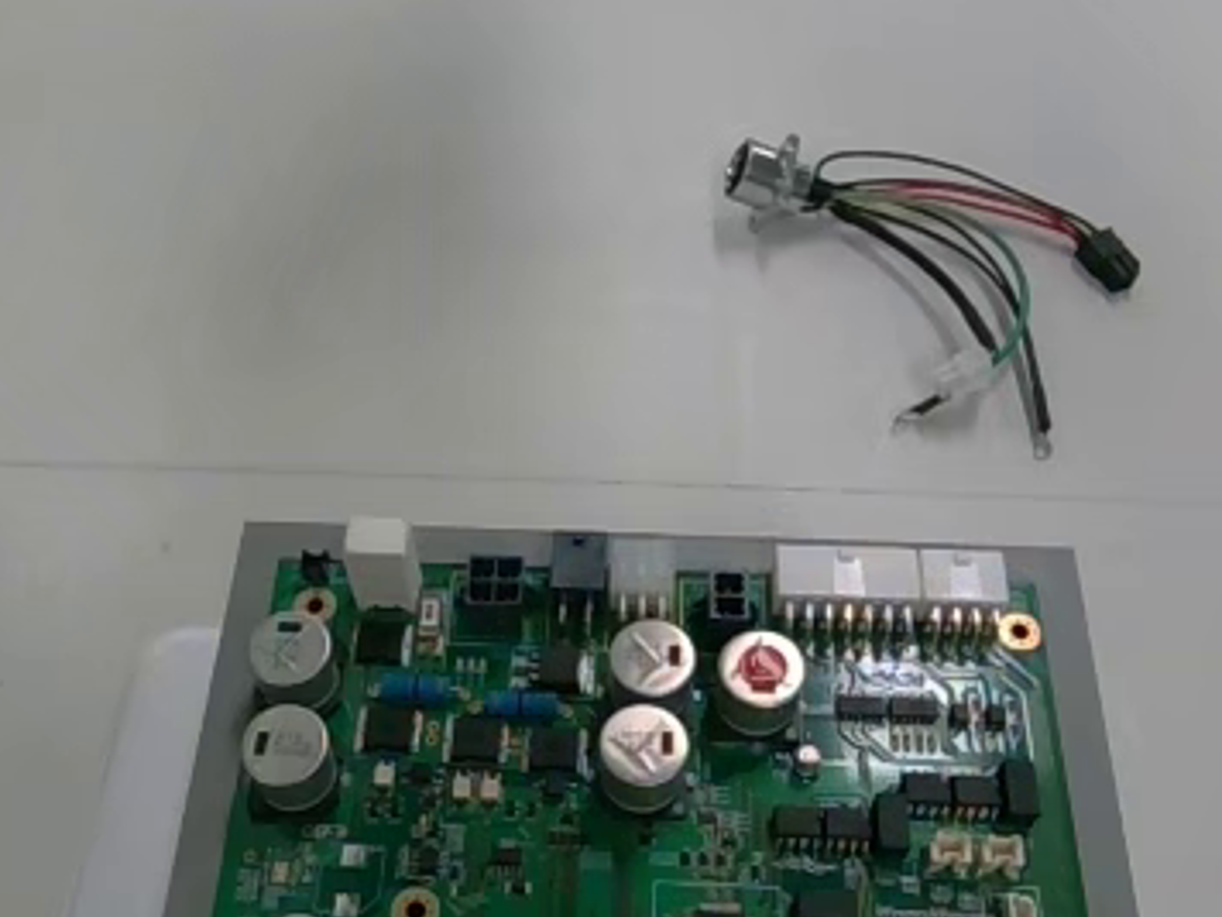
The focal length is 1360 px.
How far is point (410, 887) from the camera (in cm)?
27.1
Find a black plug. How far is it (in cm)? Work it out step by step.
Position in the image: (1103, 255)
Opposite edges: (1084, 236), (1130, 283)
Size in the image = sqrt((1130 - 1084)^2 + (283 - 236)^2) = 66 px
Actual size ≈ 2.7 cm
Distance from the camera = focal length * actual size / size in the image = 1360 * 2.7 / 66 = 55.6 cm
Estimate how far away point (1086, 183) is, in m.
0.585
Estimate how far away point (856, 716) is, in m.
0.285
